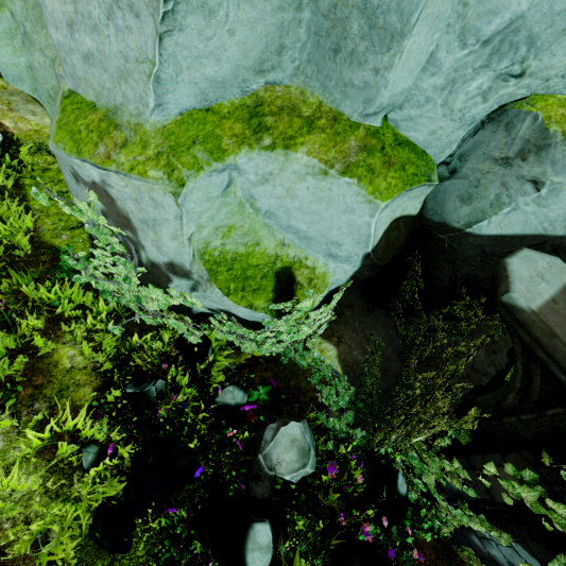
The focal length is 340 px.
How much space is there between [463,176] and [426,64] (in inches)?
50.4

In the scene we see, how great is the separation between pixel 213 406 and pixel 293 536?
179 cm

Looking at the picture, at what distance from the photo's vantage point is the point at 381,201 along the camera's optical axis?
3555 mm

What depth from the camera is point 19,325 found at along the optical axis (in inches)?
165

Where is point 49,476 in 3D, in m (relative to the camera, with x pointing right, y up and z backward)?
(-2.41, -1.99, -3.68)

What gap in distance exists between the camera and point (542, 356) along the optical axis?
8.80 feet

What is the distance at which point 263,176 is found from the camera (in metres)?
3.68

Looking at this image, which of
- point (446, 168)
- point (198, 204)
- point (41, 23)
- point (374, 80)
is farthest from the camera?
point (41, 23)

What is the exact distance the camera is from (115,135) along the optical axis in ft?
12.1

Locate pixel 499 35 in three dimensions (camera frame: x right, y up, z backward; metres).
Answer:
(1.89, 2.16, -2.81)

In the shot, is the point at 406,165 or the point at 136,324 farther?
the point at 136,324

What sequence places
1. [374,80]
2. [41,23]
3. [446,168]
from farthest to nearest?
[41,23] > [446,168] > [374,80]

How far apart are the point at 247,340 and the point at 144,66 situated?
3.32 metres

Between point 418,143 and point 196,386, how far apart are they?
158 inches

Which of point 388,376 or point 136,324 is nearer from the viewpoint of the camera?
point 136,324

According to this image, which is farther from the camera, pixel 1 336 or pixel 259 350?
pixel 259 350

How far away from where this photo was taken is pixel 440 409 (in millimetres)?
4238

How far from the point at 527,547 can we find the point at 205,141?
17.8 feet

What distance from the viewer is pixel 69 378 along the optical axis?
418 cm

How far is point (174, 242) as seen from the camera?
3954mm

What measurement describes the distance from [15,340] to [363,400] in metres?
4.57

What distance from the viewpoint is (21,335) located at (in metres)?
4.07

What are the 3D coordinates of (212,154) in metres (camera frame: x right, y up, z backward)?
(-0.71, 1.32, -3.45)
